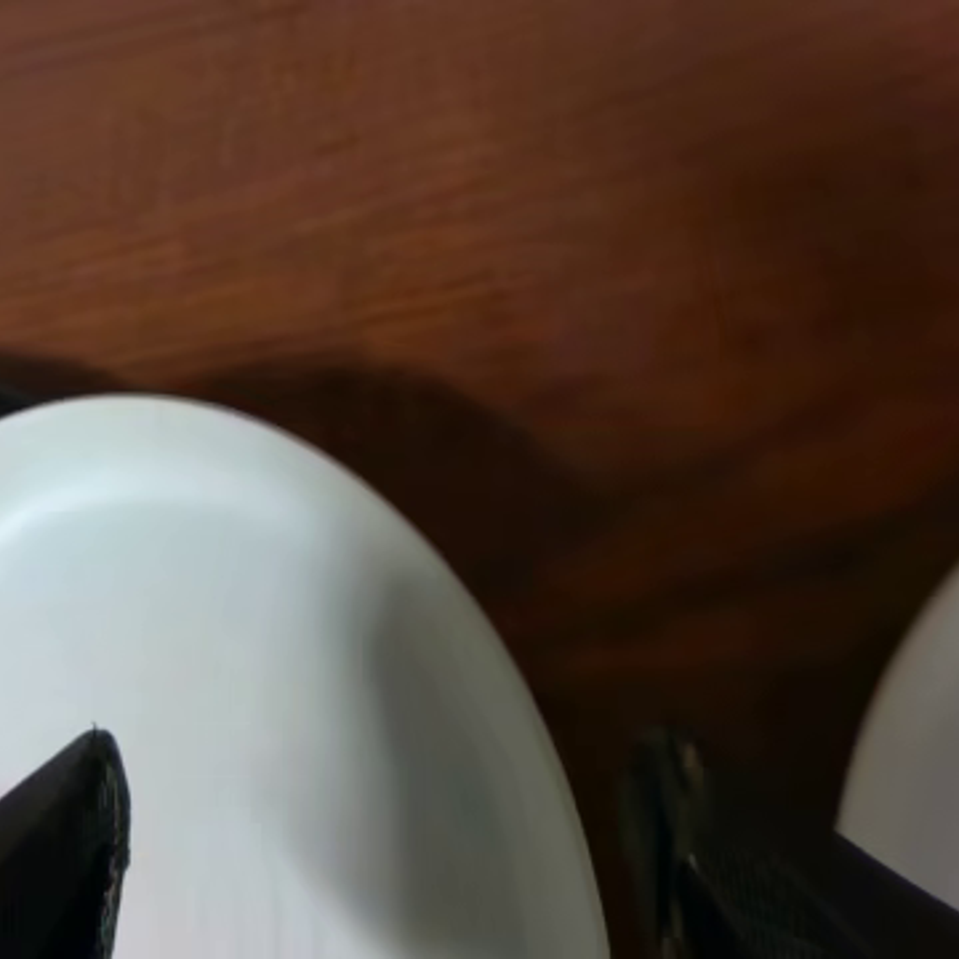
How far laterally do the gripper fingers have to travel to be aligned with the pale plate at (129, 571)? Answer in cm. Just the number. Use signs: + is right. -4.4
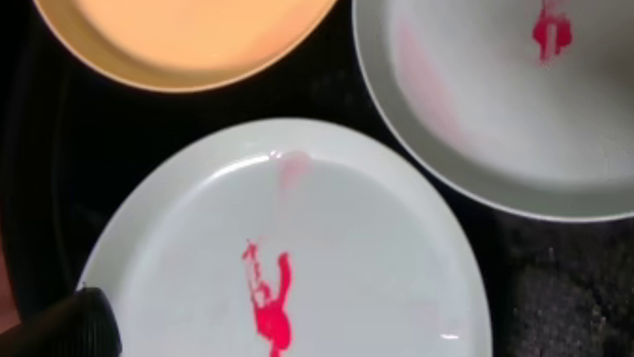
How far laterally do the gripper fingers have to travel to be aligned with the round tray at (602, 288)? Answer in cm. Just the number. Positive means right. 8.0
